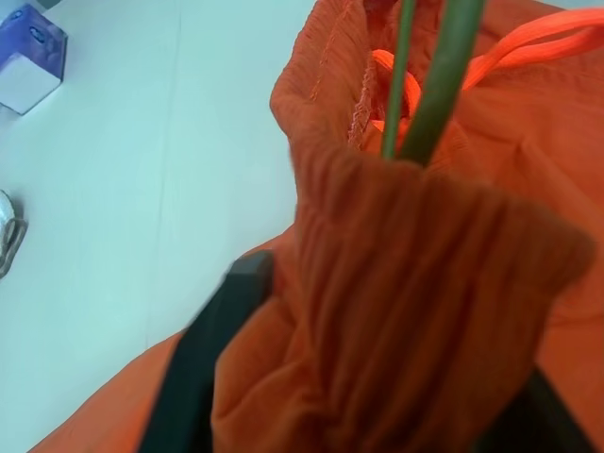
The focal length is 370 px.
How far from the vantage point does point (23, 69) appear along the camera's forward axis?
489 mm

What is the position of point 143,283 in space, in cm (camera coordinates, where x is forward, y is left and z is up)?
(27.9, 12.0, -4.2)

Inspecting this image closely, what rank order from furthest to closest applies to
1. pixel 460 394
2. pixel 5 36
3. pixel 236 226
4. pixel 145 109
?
pixel 5 36, pixel 145 109, pixel 236 226, pixel 460 394

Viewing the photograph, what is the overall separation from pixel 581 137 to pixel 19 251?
0.493 metres

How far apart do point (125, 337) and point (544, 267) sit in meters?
0.270

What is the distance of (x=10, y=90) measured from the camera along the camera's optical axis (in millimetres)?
508

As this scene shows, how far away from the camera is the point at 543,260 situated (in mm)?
77

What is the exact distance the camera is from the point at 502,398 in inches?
2.55

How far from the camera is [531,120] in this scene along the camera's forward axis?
178 mm

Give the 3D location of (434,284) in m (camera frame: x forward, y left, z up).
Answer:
(0.071, -0.025, -0.011)

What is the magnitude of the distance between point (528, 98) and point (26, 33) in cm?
61.4

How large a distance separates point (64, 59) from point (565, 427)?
68.0 cm

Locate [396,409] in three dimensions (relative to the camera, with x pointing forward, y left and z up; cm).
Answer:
(6.6, -1.7, -3.2)

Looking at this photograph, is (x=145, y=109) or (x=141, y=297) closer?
(x=141, y=297)

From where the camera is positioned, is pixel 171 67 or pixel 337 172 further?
pixel 171 67

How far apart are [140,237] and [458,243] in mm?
281

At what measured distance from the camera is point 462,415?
64 millimetres

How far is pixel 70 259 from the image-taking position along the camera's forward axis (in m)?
0.341

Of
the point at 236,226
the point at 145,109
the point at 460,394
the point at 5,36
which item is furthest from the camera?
the point at 5,36

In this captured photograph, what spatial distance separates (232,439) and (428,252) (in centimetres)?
4.9

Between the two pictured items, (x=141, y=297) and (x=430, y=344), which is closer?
(x=430, y=344)

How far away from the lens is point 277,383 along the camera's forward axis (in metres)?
0.070

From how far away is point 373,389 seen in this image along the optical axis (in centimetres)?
6.7
